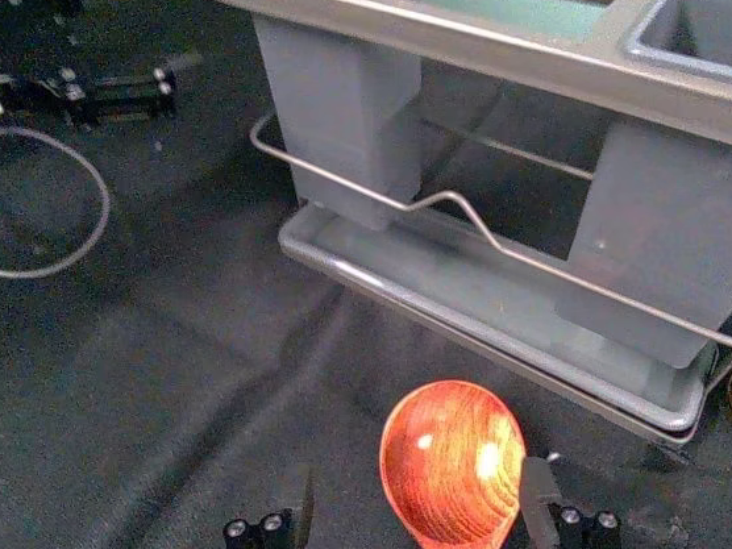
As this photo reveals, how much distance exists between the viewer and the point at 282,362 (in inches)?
10.77

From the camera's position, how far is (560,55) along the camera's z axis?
0.463ft

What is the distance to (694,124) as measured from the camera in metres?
0.131

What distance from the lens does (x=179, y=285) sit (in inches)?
12.26

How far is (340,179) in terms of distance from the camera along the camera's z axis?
9.35 inches

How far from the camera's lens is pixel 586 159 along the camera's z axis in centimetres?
36.3

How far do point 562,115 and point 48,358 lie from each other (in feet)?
1.255

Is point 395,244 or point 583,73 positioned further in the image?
point 395,244

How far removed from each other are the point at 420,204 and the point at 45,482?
217 millimetres

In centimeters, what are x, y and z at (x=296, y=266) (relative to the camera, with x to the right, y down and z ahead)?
(-4.1, -0.5, 31.4)

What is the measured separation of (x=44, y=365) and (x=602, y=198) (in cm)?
28.9

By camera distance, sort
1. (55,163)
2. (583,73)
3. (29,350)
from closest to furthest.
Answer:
(583,73), (29,350), (55,163)

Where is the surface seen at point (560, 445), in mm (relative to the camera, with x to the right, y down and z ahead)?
(89, 78, 231)

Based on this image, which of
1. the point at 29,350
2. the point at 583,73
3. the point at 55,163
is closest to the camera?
the point at 583,73

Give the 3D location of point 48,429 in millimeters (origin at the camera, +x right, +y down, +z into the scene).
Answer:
(-159, 78, 261)

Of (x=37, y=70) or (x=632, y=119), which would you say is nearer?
(x=632, y=119)

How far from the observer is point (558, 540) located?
0.123 meters

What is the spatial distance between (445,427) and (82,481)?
17.1 cm

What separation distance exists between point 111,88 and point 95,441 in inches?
7.02

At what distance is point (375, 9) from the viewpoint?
0.550 feet

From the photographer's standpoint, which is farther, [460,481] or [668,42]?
[460,481]

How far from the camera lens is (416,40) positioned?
16.5 cm

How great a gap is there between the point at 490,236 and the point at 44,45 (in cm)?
24.5
